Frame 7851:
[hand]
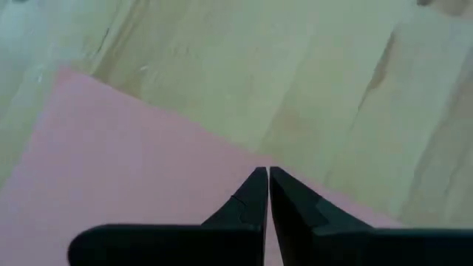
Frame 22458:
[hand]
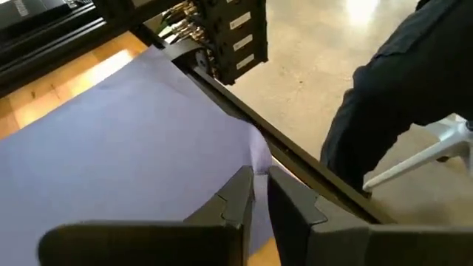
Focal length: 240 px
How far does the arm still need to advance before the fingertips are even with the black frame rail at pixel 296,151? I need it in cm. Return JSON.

{"result_cm": 6.1}

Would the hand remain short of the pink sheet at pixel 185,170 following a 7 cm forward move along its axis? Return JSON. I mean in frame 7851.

{"result": false}

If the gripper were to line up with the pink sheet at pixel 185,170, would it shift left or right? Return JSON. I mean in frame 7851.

{"result": "left"}

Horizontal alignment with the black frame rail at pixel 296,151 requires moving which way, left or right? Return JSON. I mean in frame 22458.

{"result": "right"}

